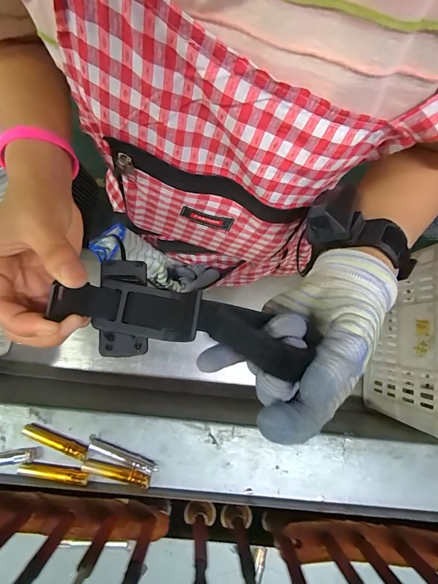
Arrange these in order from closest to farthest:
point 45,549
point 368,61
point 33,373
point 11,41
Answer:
1. point 368,61
2. point 11,41
3. point 45,549
4. point 33,373

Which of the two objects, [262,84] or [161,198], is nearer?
[262,84]

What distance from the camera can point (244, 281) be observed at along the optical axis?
1.729ft

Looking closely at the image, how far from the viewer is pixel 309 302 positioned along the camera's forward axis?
23.6 centimetres

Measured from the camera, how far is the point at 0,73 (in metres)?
0.265

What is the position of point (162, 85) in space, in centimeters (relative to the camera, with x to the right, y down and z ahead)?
(-3.7, -13.4, 20.3)

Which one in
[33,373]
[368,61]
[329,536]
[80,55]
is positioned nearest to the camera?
[368,61]

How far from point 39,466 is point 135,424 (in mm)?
128

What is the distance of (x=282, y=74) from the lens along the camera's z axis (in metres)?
0.188

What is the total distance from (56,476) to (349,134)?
1.604 ft

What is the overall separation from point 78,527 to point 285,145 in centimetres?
47.2

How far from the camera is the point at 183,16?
0.550 feet

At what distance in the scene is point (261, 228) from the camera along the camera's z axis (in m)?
0.320

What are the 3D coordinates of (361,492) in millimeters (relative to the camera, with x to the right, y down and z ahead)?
(191, 268, 435)

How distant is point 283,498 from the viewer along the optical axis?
17.21 inches

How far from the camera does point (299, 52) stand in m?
0.178

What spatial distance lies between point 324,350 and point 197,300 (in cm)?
8.2

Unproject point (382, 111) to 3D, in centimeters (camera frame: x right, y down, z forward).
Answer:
(10.3, -11.4, 20.1)

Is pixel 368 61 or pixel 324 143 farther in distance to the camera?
pixel 324 143

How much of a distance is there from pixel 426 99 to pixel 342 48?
0.066 m

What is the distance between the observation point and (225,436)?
441mm

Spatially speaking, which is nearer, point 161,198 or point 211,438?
point 161,198

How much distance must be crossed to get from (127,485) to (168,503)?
0.205 ft
